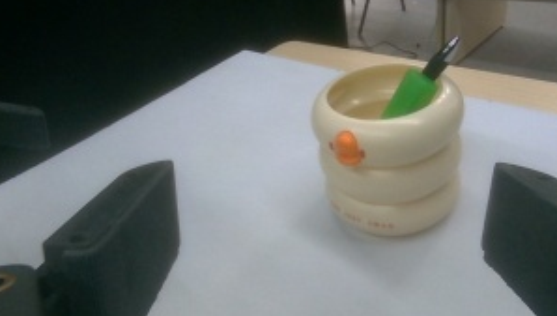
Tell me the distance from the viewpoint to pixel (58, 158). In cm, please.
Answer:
50.4 cm
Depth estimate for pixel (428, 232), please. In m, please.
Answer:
0.293 m
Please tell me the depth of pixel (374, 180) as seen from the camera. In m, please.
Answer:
0.262 m
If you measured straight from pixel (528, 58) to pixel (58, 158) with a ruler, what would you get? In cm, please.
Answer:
194.8 cm
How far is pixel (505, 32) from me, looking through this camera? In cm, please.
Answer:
202.6 cm
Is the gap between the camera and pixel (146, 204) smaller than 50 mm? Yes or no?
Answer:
no
